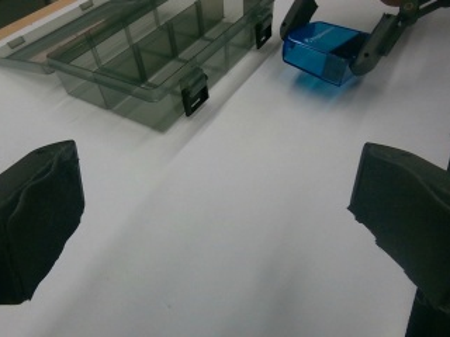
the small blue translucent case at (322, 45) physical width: 5.6 centimeters
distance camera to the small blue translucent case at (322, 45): 23.4 centimeters
